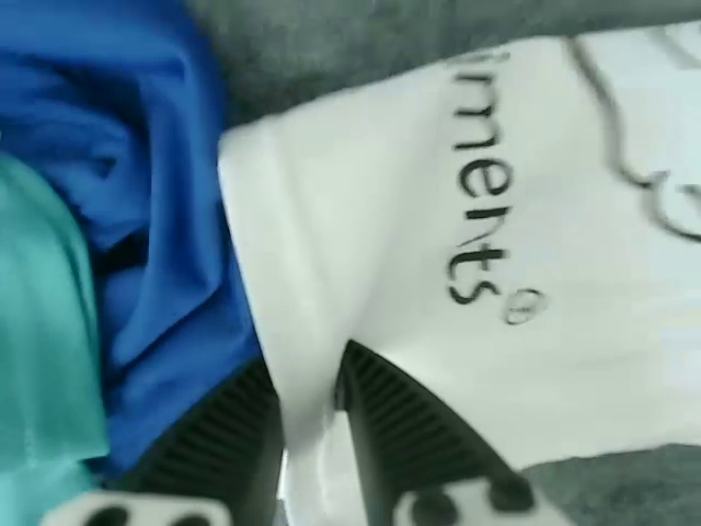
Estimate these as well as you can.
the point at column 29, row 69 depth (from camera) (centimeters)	13.8
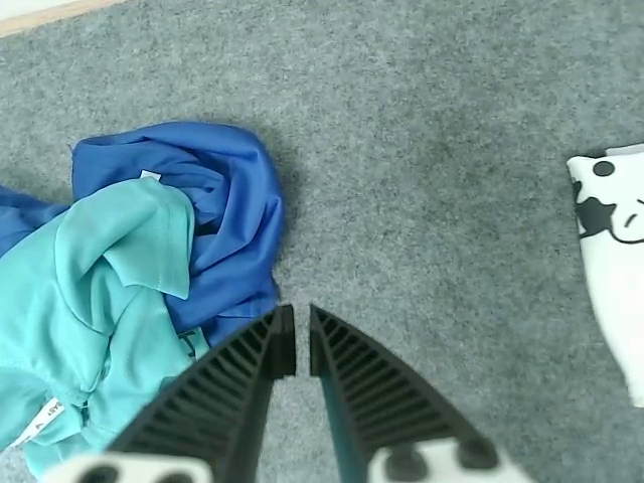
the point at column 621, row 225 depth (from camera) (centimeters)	26.8
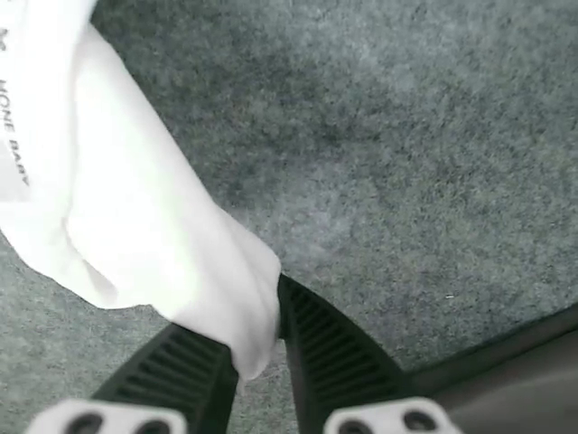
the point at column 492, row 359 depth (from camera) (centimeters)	20.0
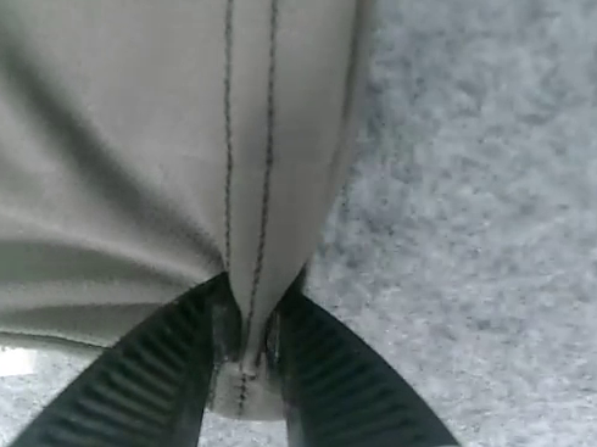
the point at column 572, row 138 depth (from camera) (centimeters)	10.3
